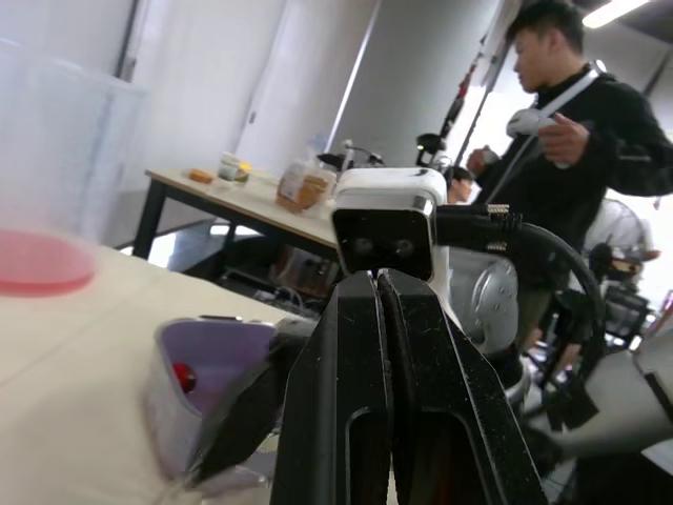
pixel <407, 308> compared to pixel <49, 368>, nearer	Pixel <407, 308>
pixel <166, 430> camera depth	31.1 centimeters
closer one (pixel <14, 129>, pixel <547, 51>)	Pixel <14, 129>
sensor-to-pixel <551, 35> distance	99.8 centimeters
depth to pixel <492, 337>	30.3 centimeters
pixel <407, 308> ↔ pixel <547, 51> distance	117.6 centimeters
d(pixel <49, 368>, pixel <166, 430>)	15.7 centimeters
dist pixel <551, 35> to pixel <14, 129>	110.1 centimeters
